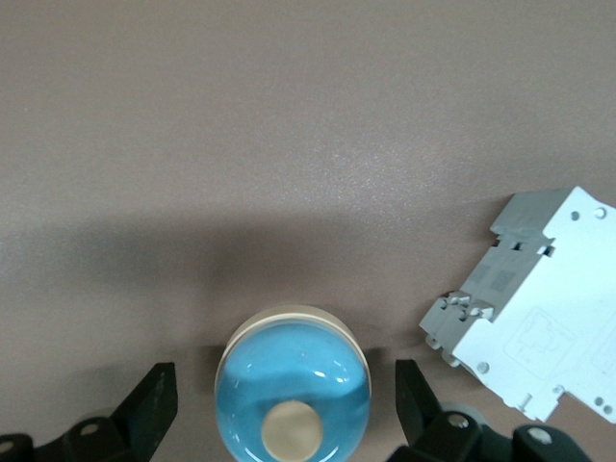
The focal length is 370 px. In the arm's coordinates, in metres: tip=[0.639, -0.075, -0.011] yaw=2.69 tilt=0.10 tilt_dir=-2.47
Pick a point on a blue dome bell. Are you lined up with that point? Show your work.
Blue dome bell: pixel (294, 391)
Going straight down, the gripper lands at: (285, 368)
Offset right in the picture ≈ 0.004 m
Offset up in the picture ≈ 0.008 m (measured parallel to the ground, though from here the point appears below the landing spot)
Picture right, in the arm's axes = (cos(yaw), sin(yaw)) = (cos(2.69), sin(2.69)) = (-0.900, 0.436)
Picture up, in the arm's axes = (-sin(yaw), cos(yaw)) = (-0.436, -0.900)
Move = offset right * picture right + offset up * picture up = 0.004 * (-0.900, 0.436) + 0.008 * (-0.436, -0.900) = (-0.007, -0.005) m
Target = tip + move = (0.639, -0.075) + (-0.007, -0.005) = (0.632, -0.080) m
Length of the move = sqrt((-0.007)^2 + (-0.005)^2) = 0.009 m
Lined up (within 0.02 m)? 0.009 < 0.02, so yes
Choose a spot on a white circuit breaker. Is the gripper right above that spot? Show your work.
White circuit breaker: pixel (539, 308)
Going straight down, the gripper lands at: (285, 368)
Offset right in the picture ≈ 0.089 m
Offset up in the picture ≈ 0.033 m
Picture right, in the arm's axes = (cos(yaw), sin(yaw)) = (cos(2.69), sin(2.69)) = (-0.900, 0.436)
Picture up, in the arm's axes = (-sin(yaw), cos(yaw)) = (-0.436, -0.900)
Move = offset right * picture right + offset up * picture up = 0.089 * (-0.900, 0.436) + 0.033 * (-0.436, -0.900) = (-0.094, 0.009) m
Target = tip + move = (0.639, -0.075) + (-0.094, 0.009) = (0.545, -0.066) m
Length of the move = sqrt((-0.094)^2 + 0.009^2) = 0.094 m
Lined up (within 0.02 m)? 0.094 >= 0.02, so no
